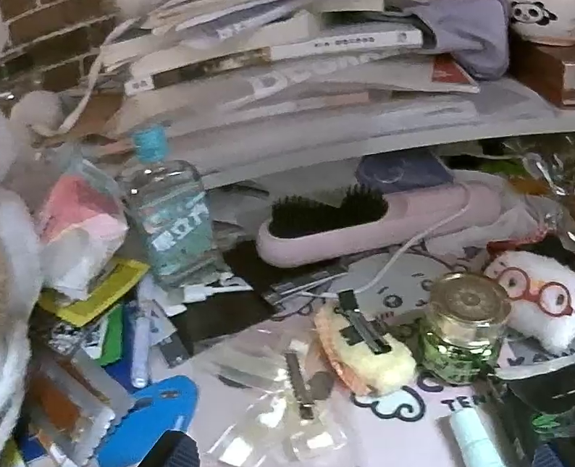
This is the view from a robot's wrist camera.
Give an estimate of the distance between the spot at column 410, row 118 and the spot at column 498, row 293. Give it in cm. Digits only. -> 16.3
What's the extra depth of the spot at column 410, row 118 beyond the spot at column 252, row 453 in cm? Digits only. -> 12.8
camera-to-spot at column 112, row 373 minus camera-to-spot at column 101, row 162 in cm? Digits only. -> -11.6
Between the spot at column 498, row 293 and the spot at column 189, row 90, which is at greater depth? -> spot at column 189, row 90
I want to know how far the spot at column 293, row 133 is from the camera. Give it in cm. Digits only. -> 32.8
